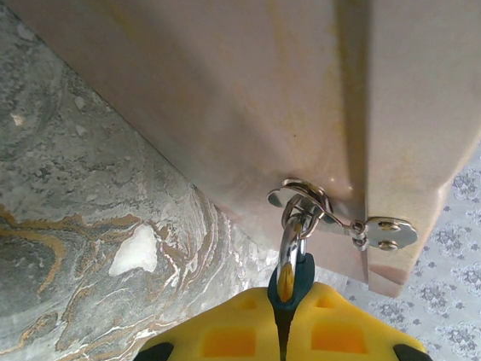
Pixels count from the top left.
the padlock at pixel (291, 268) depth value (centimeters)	9
